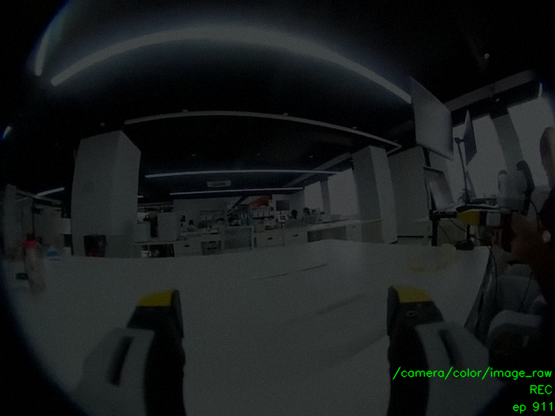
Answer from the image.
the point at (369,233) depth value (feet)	14
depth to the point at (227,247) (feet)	8
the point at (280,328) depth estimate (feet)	1
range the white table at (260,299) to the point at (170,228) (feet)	8
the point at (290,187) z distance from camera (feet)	20
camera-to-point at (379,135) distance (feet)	13
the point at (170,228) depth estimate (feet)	7
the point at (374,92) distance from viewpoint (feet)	8
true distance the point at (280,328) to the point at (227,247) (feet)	7
